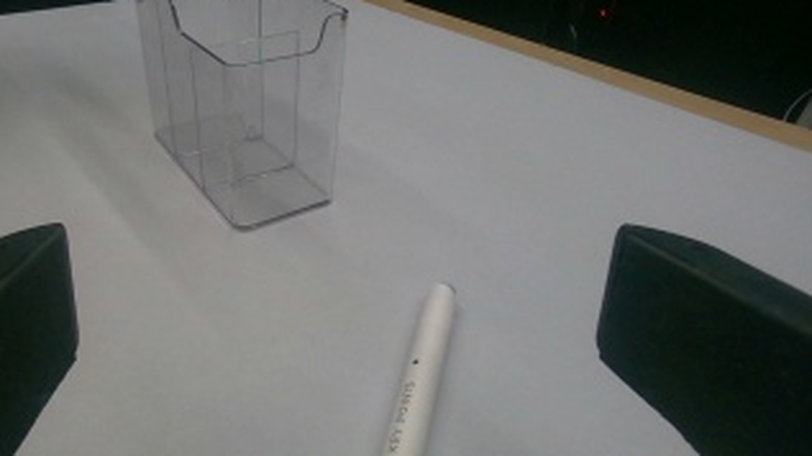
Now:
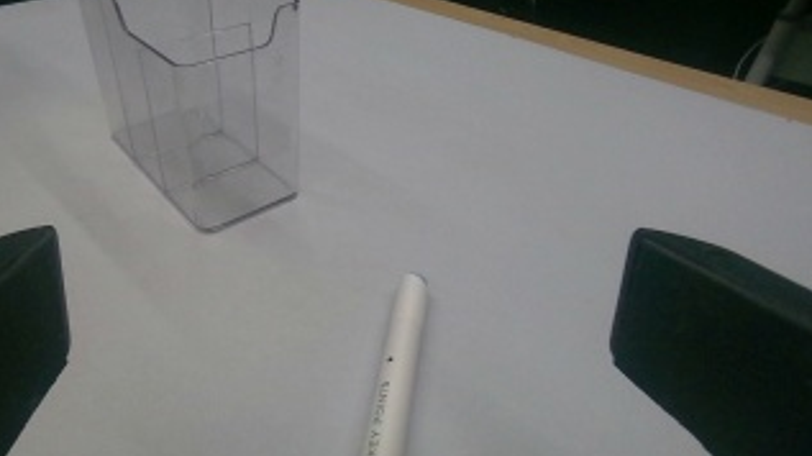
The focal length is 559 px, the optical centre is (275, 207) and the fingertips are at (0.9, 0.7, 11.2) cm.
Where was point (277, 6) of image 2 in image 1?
[326, 15]
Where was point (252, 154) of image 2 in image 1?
[289, 160]
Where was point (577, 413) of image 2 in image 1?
[597, 426]
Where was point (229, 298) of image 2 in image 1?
[260, 294]
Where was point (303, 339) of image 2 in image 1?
[330, 338]
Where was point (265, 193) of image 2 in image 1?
[300, 197]
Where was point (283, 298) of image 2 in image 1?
[312, 298]
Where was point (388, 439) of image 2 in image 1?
[409, 438]
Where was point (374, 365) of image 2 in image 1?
[399, 368]
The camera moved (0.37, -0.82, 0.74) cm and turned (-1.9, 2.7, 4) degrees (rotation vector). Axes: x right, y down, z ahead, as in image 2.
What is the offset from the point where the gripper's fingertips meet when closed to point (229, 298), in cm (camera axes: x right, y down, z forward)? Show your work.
Same point in image 1: (260, 294)
Lens distortion: small
Corrected for the turn = (260, 294) rotated by (1.9, -2.7, -4) degrees = (239, 277)
Disparity in y = 277 − 298 = -21 px
Pixels from centre = 277 − 207 = 70 px
Depth = (focal length × move down − pixels from centre × move ahead) ÷ disparity = (559 × (-0.82) − 70 × 0.74) ÷ (-21) = (-458.38 − 51.8) ÷ (-21) = -510.18 ÷ (-21) = 24.3 cm
Right of the camera = (x − centre x) × depth ÷ focal length = (229 − 275) × 24.3 ÷ 559 = -2.0 cm
Down from the camera = (y − centre y) × depth ÷ focal length = (298 − 207) × 24.3 ÷ 559 = 4.0 cm
From the fingertips = (right, down, depth) − fingertips = (-2.0, 4.0, 24.3) − (0.9, 0.7, 11.2) = (-2.9, 3.3, 13.1) cm
Would closing now pinch that exact spot? no
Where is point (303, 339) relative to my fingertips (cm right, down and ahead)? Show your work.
Same point in image 1: (330, 338)
Lens distortion: small
Corrected for the turn = (330, 338) rotated by (1.9, -2.7, -4) degrees = (311, 315)
Disparity in y = 315 − 339 = -24 px
Pixels from centre = 315 − 207 = 108 px
Depth = (focal length × move down − pixels from centre × move ahead) ÷ disparity = (559 × (-0.82) − 108 × 0.74) ÷ (-24) = (-458.38 − 79.92) ÷ (-24) = -538.3 ÷ (-24) = 22.4 cm
Right of the camera = (x − centre x) × depth ÷ focal length = (303 − 275) × 22.4 ÷ 559 = 1.1 cm
Down from the camera = (y − centre y) × depth ÷ focal length = (339 − 207) × 22.4 ÷ 559 = 5.3 cm
From the fingertips = (right, down, depth) − fingertips = (1.1, 5.3, 22.4) − (0.9, 0.7, 11.2) = (0.2, 4.6, 11.2) cm
Would closing now pinch that exact spot? no
